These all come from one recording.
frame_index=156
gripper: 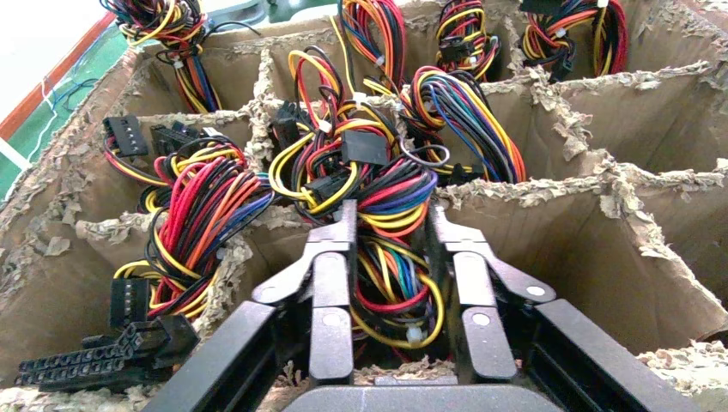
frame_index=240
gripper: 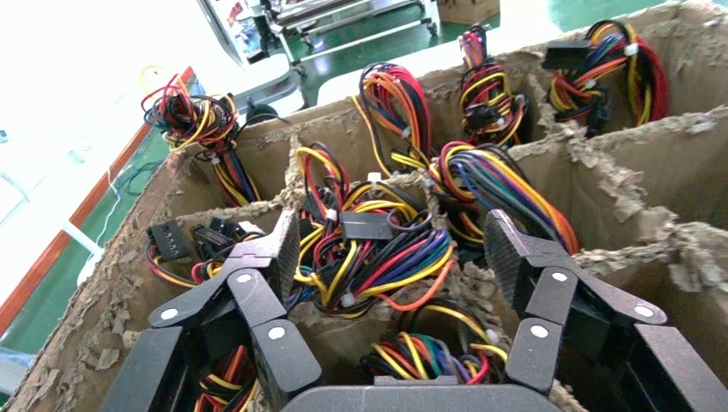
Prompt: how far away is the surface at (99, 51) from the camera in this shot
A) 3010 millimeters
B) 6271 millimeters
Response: A

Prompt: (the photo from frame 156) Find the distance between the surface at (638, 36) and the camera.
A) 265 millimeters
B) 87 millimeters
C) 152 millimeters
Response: A

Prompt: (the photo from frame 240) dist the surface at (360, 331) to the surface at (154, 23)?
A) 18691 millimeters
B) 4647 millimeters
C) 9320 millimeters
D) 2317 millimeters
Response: B

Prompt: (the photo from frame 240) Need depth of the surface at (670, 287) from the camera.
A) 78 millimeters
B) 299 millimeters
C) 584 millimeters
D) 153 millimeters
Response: D

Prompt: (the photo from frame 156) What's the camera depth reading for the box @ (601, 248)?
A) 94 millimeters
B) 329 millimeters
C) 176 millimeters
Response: C

